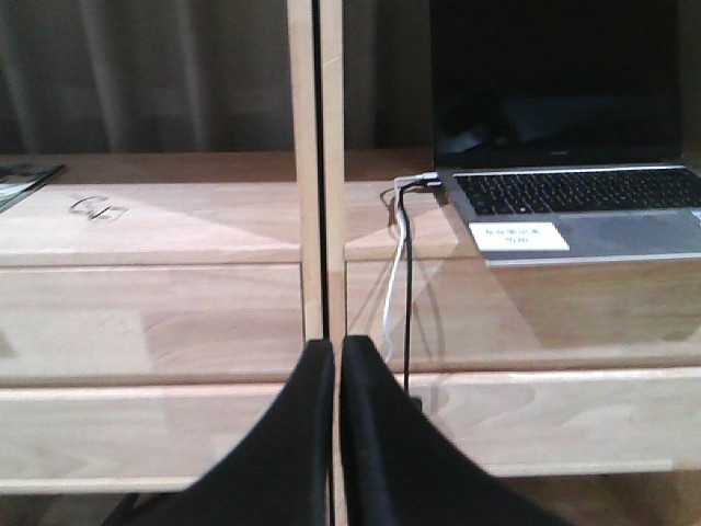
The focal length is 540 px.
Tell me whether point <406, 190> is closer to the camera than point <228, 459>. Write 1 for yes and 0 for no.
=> 0
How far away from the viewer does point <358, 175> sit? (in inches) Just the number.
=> 28
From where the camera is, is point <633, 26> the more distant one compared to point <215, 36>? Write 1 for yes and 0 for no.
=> 0
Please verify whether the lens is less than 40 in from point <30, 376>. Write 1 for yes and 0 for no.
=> 1
